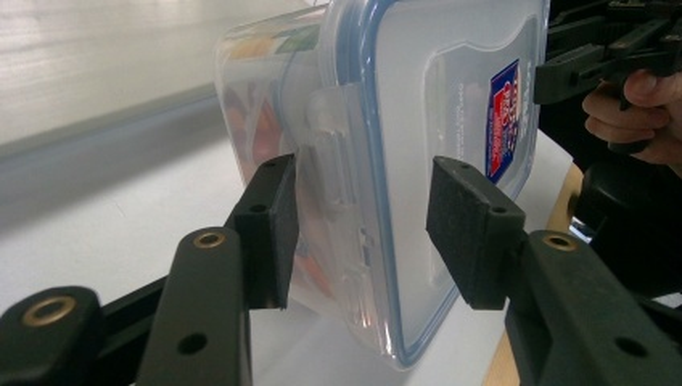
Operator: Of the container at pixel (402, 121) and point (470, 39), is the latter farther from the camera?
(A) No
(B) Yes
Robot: B
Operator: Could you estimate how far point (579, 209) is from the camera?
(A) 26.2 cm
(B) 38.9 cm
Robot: B
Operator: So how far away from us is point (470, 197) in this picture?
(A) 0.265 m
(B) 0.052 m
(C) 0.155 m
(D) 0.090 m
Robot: D
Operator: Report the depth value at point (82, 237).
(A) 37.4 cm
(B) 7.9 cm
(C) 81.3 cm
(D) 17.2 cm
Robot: D
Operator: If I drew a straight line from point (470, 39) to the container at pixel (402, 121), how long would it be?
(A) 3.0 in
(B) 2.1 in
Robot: A
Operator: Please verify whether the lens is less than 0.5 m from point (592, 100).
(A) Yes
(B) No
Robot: A
